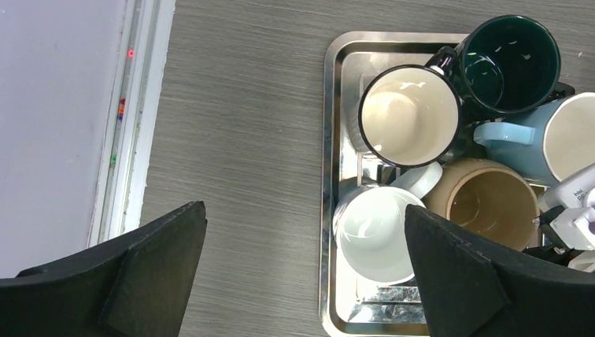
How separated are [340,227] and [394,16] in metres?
0.251

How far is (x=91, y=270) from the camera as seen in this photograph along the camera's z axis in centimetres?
7.7

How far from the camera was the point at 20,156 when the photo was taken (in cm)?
33.7

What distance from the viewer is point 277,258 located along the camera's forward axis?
39.3 centimetres

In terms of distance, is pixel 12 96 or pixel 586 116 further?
pixel 12 96

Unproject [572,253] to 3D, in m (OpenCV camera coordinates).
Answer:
(0.179, 0.056, 0.213)

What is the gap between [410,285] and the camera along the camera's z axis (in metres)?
0.386

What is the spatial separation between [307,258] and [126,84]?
0.317 metres

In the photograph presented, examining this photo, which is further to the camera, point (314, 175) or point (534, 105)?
point (314, 175)

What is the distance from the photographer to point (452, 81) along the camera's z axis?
0.311 metres

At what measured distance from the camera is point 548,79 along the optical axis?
29.5 centimetres

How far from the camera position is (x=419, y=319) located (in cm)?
38.7

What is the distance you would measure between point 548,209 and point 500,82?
0.685 feet

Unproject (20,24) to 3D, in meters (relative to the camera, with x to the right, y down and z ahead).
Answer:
(-0.253, -0.131, 0.317)

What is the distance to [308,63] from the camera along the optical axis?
15.26 inches

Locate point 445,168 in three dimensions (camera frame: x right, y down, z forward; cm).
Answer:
(14.5, 0.0, 32.9)

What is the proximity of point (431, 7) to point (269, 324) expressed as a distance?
0.409 m

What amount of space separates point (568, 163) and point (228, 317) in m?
0.382

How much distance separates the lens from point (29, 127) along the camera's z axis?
1.116 ft

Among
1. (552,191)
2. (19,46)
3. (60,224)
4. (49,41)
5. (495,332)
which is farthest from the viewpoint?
(60,224)

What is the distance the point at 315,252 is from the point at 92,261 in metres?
0.324

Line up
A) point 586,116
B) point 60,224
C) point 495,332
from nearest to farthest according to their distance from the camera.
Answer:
point 495,332, point 586,116, point 60,224

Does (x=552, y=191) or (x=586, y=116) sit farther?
(x=586, y=116)
